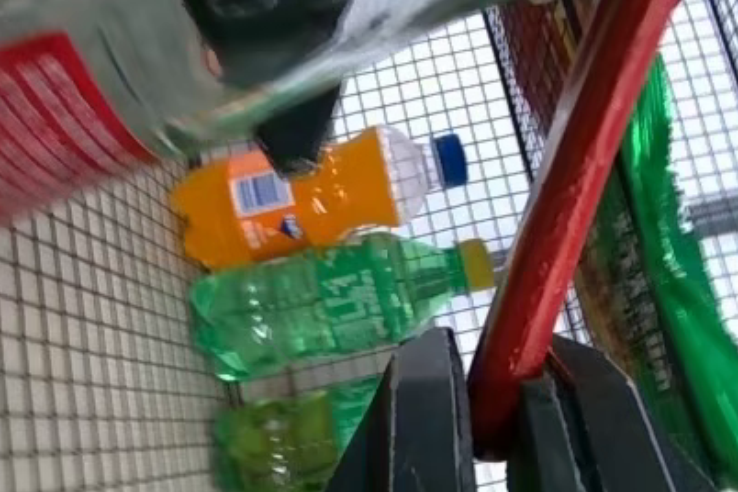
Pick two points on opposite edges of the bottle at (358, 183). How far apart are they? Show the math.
Real span ≈ 16.2 cm
Opposite edges: (186, 221), (464, 161)
Span in the image = √((464 - 186)² + (221 - 161)²) = 284 px
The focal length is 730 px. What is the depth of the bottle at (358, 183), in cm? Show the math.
Depth = focal length · real span / span in the image = 730 · 16.2 / 284 = 41.6 cm
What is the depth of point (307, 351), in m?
0.382
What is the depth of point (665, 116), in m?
0.237
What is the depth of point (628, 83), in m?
0.079
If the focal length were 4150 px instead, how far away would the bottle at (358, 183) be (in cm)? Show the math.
Depth = focal length · real span / span in the image = 4150 · 16.2 / 284 = 236.7 cm
